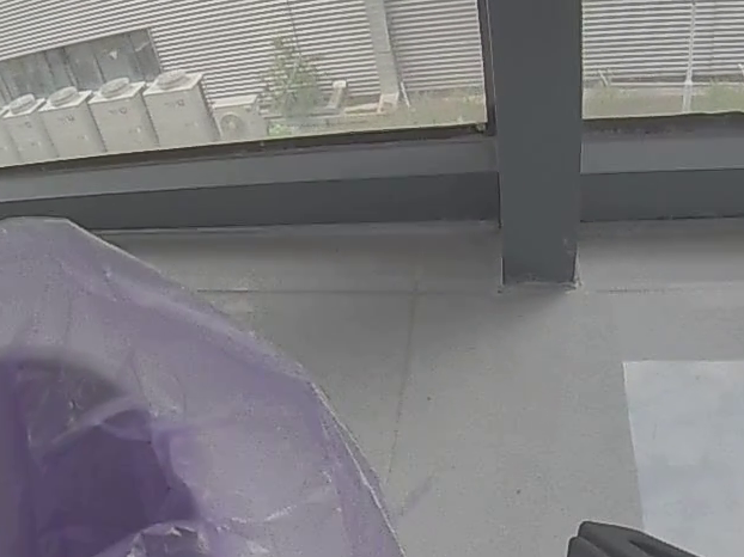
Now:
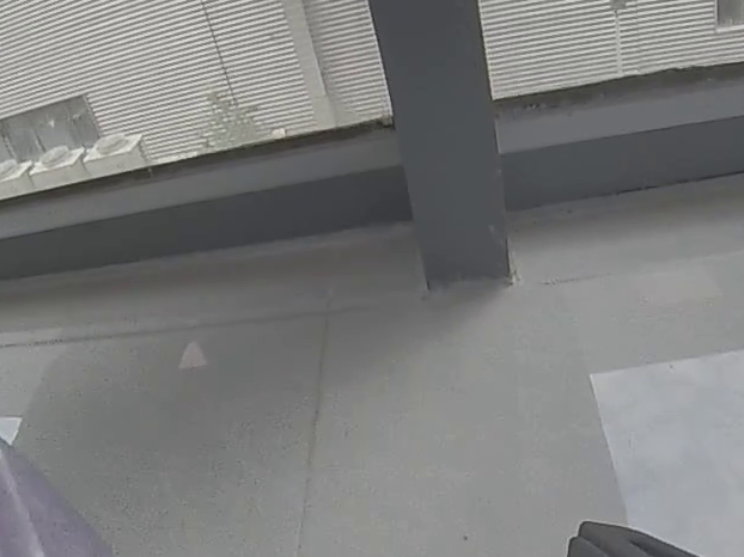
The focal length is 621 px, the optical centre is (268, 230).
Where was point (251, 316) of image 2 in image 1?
[351, 289]
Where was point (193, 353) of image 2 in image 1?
[283, 314]
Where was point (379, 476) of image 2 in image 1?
[455, 434]
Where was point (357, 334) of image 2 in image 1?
[442, 315]
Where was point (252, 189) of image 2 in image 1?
[360, 178]
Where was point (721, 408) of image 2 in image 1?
[730, 416]
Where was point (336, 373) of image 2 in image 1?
[424, 347]
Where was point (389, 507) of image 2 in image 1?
[461, 459]
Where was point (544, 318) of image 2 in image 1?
[599, 322]
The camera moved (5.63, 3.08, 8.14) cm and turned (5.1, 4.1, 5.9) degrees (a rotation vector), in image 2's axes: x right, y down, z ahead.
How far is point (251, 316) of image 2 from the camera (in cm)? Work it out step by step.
In image 1: (351, 289)
Lens distortion: small
Corrected for the turn = (351, 289) rotated by (-5.1, -4.1, -5.9) degrees = (315, 338)
Disparity in x = 315 - 251 = 64 px
Pixels from centre = 315 - 268 = 47 px
Depth = (focal length × move right - pixels from centre × move ahead) / disparity = (621 × 5.63 - 47 × 8.14) / 64 = (3496.23 - 382.58) / 64 = 3113.65 / 64 = 48.7 cm
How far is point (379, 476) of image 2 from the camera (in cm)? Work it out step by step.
In image 1: (455, 434)
Lens distortion: too large to triangulate
Estimated depth ≈ 33.2 cm
